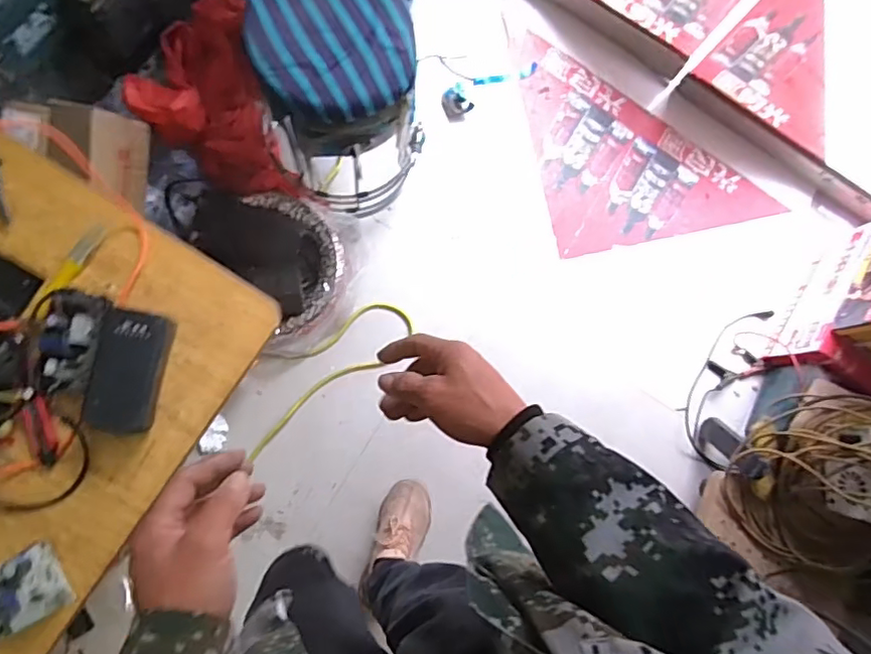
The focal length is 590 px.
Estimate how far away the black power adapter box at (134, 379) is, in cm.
75.8
